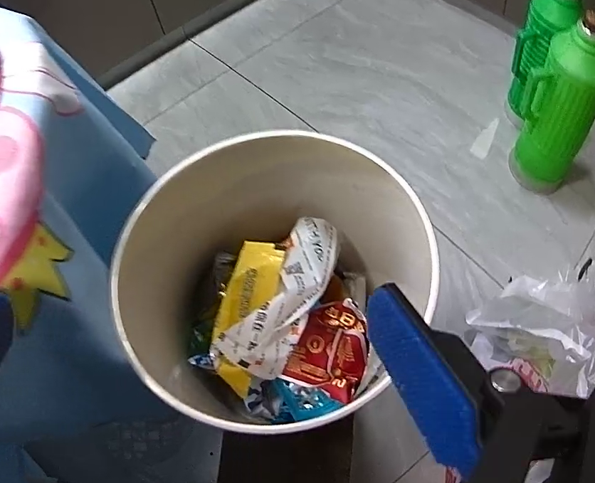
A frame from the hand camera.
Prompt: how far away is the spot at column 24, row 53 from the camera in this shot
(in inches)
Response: 9.0 inches

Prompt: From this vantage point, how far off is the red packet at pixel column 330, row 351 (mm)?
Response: 352 millimeters

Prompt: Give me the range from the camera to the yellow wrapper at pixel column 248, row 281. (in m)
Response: 0.334 meters

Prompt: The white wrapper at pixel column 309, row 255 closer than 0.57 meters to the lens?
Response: yep

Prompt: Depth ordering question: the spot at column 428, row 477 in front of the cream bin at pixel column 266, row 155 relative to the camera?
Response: nope

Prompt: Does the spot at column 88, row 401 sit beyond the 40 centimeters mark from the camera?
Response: nope

